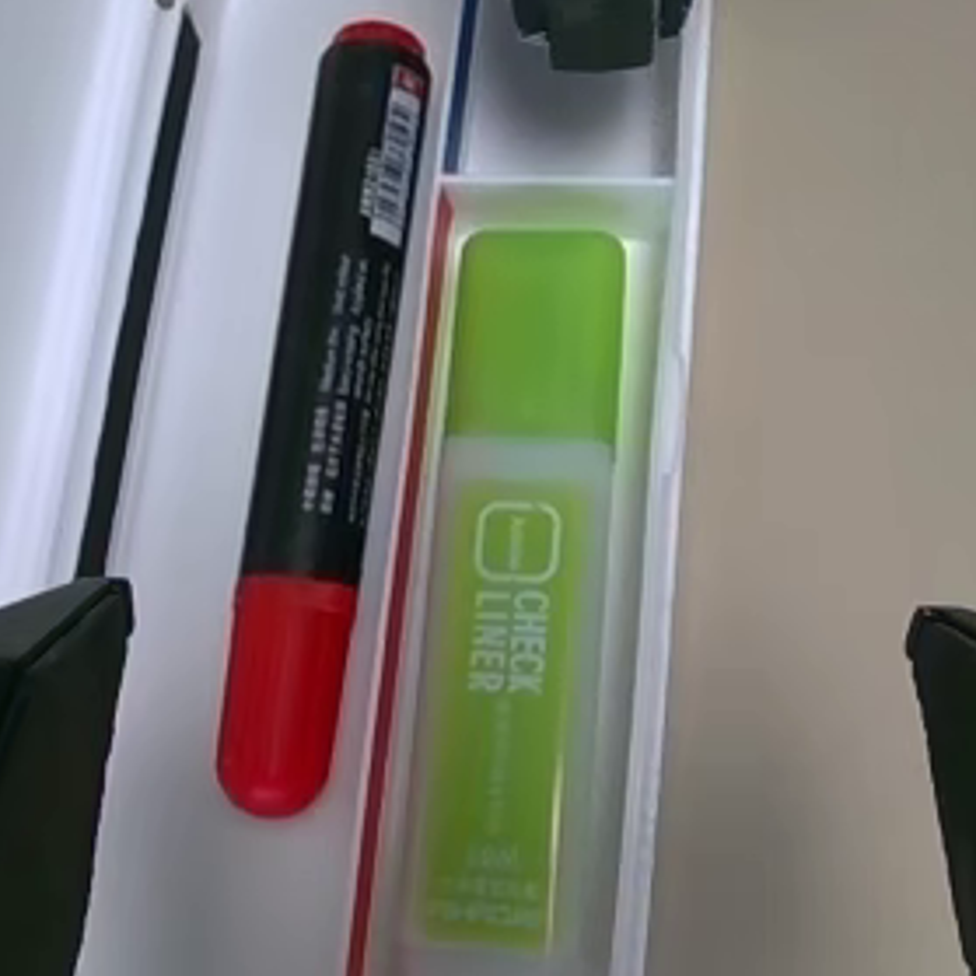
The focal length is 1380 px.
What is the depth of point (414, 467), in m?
0.201
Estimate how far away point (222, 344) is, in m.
0.219
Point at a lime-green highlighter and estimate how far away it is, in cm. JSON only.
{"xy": [515, 610], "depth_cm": 19.1}
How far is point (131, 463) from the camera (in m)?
0.215
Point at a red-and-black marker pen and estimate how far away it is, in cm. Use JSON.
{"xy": [316, 421], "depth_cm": 20.0}
